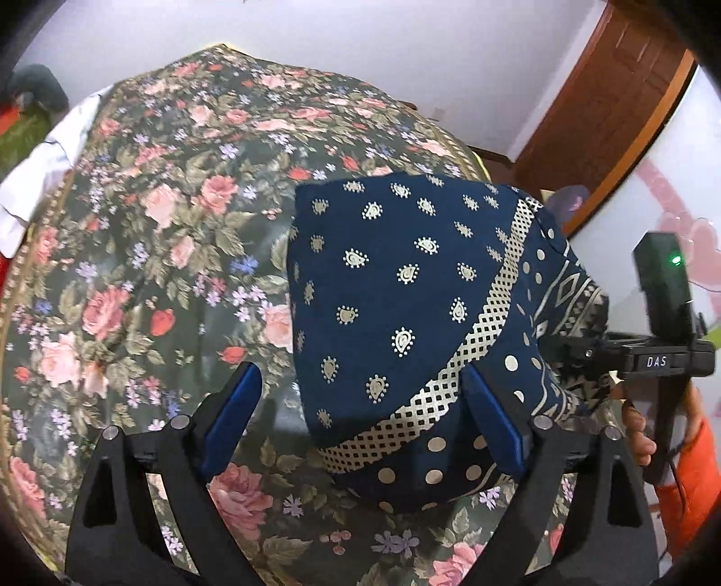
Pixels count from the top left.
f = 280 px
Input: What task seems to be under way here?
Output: Handling or folding a piece of cloth
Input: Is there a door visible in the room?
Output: Yes, a brown one
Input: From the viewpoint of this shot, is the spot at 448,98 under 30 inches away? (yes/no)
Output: no
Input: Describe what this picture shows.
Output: A navy patterned cloth lies on a dark floral cover while a person at the right holds a black gripper device against it, with a white wall and a brown door behind.
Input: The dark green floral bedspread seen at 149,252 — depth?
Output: It's about 8.9 inches away.
